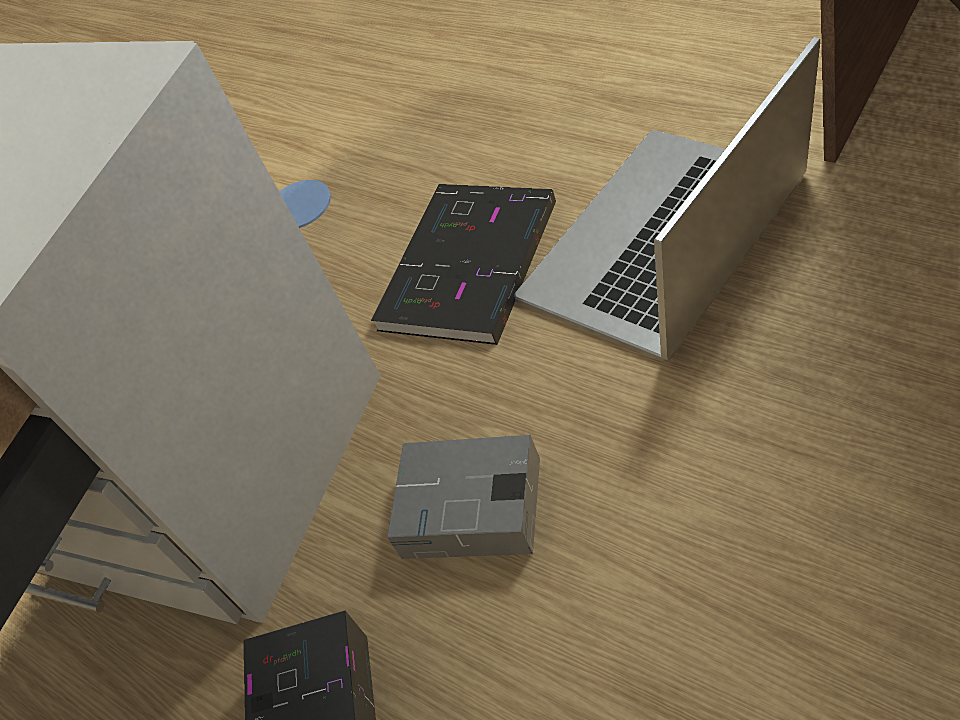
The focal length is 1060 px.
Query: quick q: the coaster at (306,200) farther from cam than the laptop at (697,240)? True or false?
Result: true
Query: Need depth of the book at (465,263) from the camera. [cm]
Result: about 129.2 cm
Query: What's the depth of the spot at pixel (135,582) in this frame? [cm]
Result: about 107.1 cm
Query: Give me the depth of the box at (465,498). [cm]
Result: about 104.9 cm
